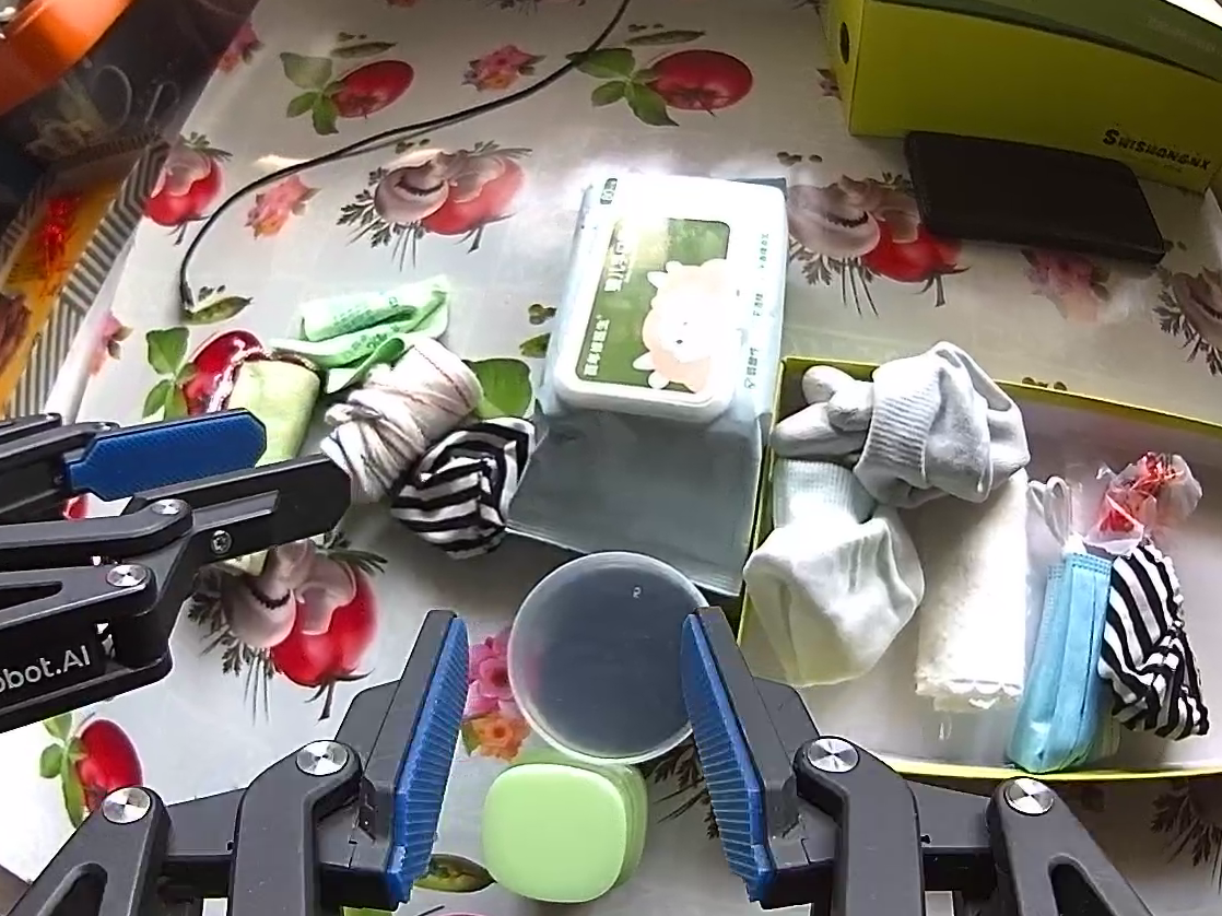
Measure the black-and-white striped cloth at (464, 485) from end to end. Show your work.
Real size ≈ 6.3 cm
Edges: (431, 542), (506, 418)
Apparent size = √((506 − 431)² + (542 − 418)²) = 145 px
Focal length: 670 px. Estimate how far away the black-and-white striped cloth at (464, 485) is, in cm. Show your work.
Depth = focal length × real size ÷ apparent size = 670 × 6.3 ÷ 145 = 29.1 cm
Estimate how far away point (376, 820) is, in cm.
7.3
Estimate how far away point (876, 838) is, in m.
0.06
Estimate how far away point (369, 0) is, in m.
0.47
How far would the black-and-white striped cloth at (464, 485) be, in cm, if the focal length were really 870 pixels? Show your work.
Depth = focal length × real size ÷ apparent size = 870 × 6.3 ÷ 145 = 37.8 cm
